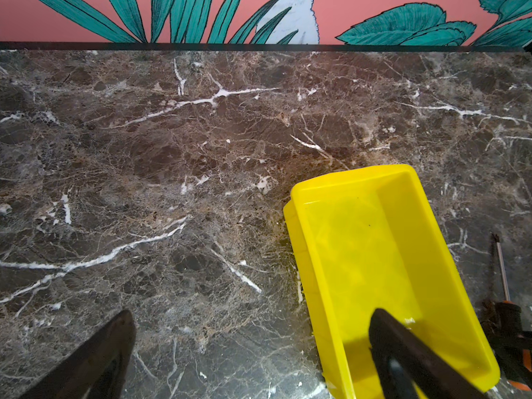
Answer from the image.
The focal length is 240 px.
Prompt: can u tell if the yellow bin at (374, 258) is left or right of gripper
Response: Confirmed: right.

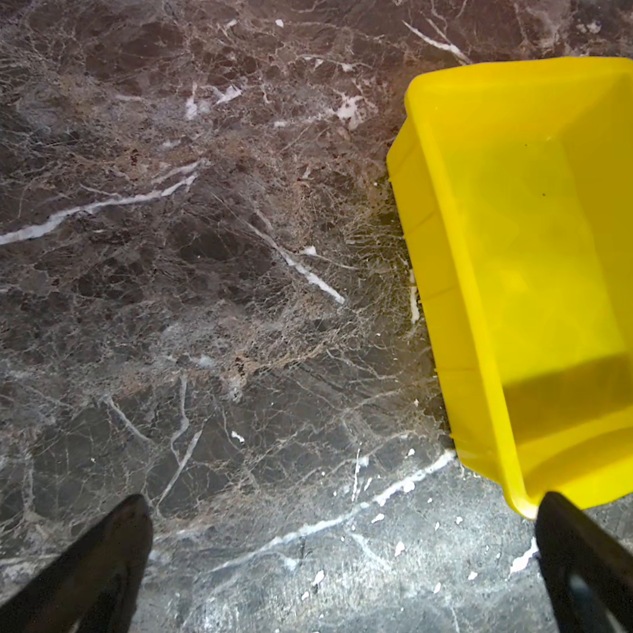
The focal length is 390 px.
Prompt: can u tell if the yellow bin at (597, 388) is left or right of gripper
Response: Confirmed: right.

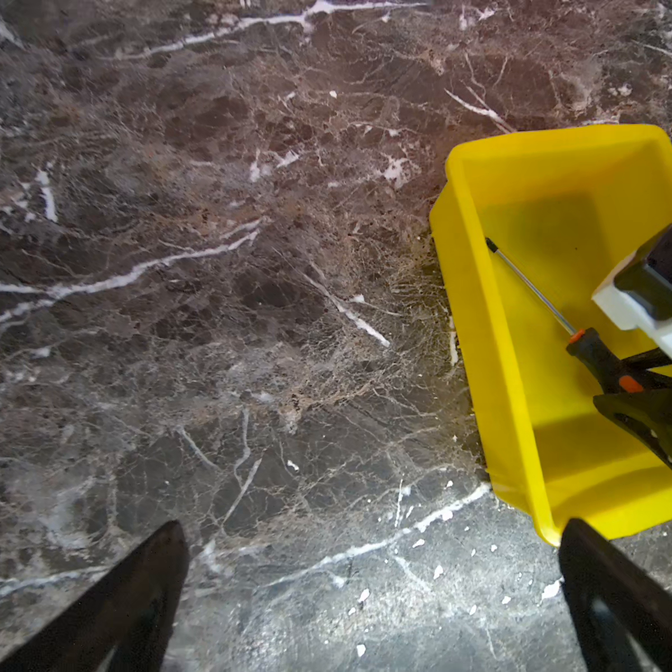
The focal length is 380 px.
Prompt: can u tell if the yellow bin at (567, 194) is left or right of gripper
Response: Confirmed: right.

